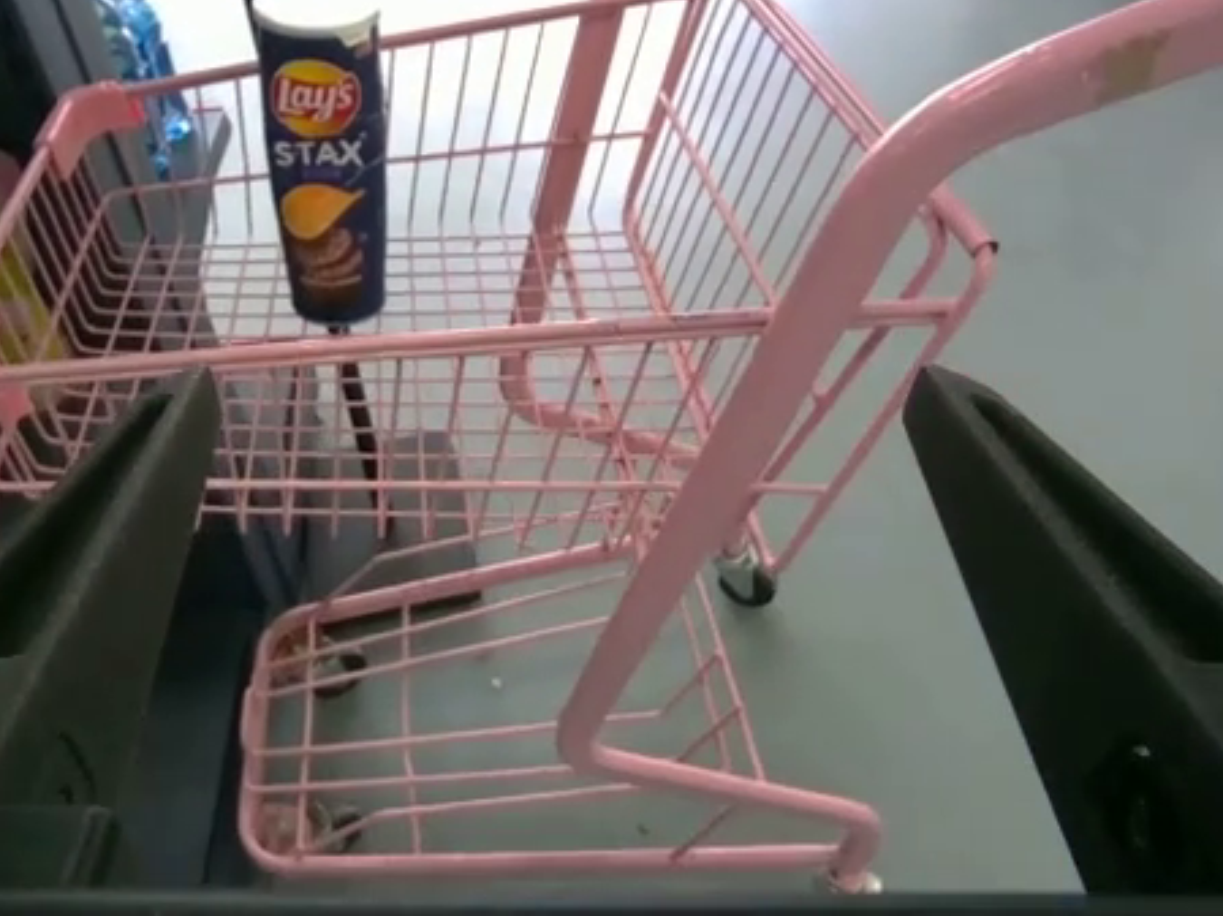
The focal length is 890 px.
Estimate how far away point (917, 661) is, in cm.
104.8
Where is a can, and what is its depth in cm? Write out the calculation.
Location: (324, 129)
Endpoints: (270, 160), (383, 148)
Size in the image = sqrt((383 - 270)**2 + (160 - 148)**2) = 114 px
Real size ~ 6.7 cm
Distance = focal length * real size / size in the image = 890 * 6.7 / 114 = 52.3 cm
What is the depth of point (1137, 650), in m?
0.076
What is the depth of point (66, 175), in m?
0.552
